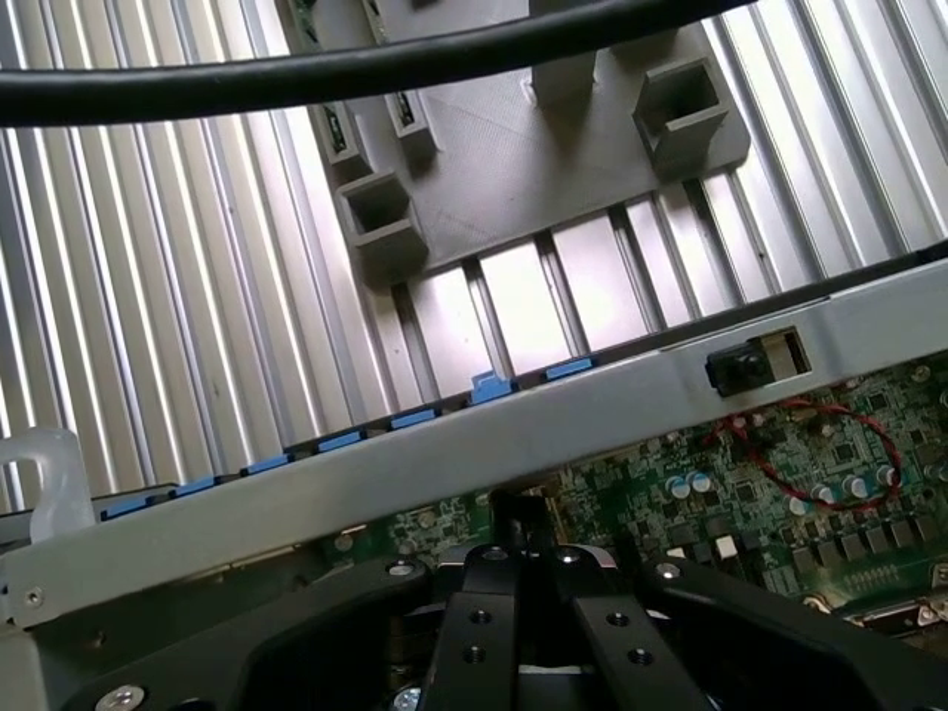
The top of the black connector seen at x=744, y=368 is eighteen centimetres above the table.
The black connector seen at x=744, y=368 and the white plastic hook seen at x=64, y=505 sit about eighteen centimetres from each other.
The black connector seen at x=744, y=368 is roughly one centimetre across.
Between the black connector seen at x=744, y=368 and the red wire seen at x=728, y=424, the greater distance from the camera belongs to the red wire.
